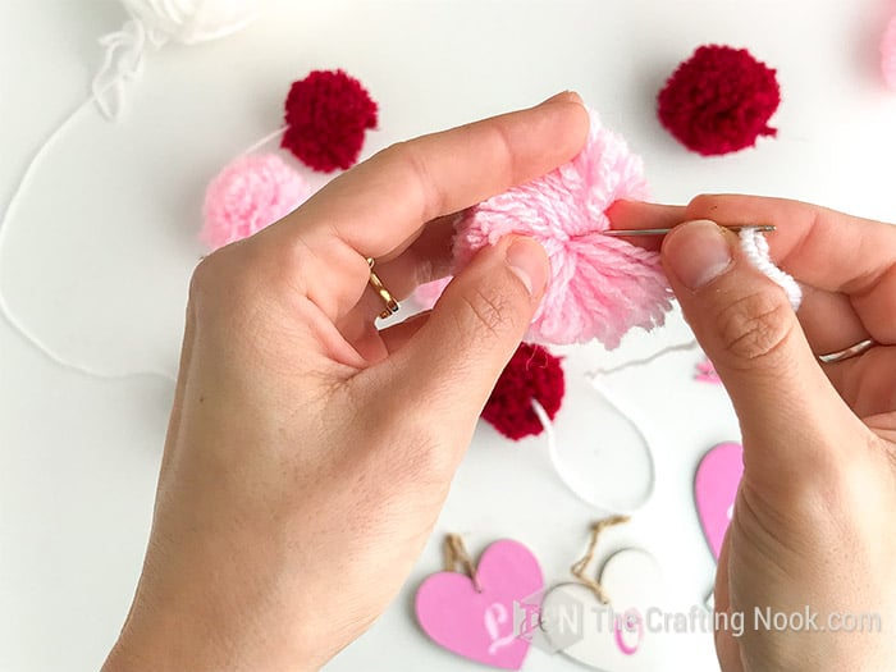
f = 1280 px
Tell me how wide the paper heart tag at (483, 607) is. Measure in cm. Reply in plain English.
Probably around 4.4 cm.

I'm about to grab the dark red pom pom at (720, 100). How wide is it? Measure in cm. Reply in plain English.
The dark red pom pom at (720, 100): about 4.2 cm.

Which is further into the scene, the pink pom pom at (577, 245) or the paper heart tag at (483, 607)? Reply in plain English.
The paper heart tag is further away.

how far away is the crafting needle in hand at (667, 231) from the pink pom pom at (577, 245)
Measure in cm. Reply in plain English.
I get 2.5 cm.

I'd like to know the width of the pink pom pom at (577, 245). Measure in cm. Reply in plain English.
Just about 5.5 cm.

What's the camera's distance to the crafting needle in hand? Measure in cm. Reply in plain English.
Approximately 35.1 cm.

